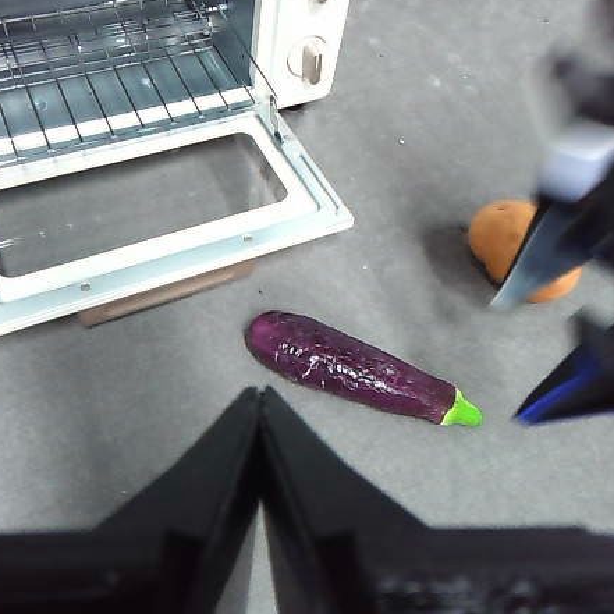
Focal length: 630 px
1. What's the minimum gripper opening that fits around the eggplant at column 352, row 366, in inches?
Roughly 1.6 in.
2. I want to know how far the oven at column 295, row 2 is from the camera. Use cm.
It's roughly 49.1 cm from the lens.
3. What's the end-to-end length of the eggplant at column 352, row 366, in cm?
Maybe 16.8 cm.
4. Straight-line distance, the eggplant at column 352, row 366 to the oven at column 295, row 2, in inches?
Close to 11.2 in.
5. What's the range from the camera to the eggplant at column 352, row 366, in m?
It's 0.435 m away.
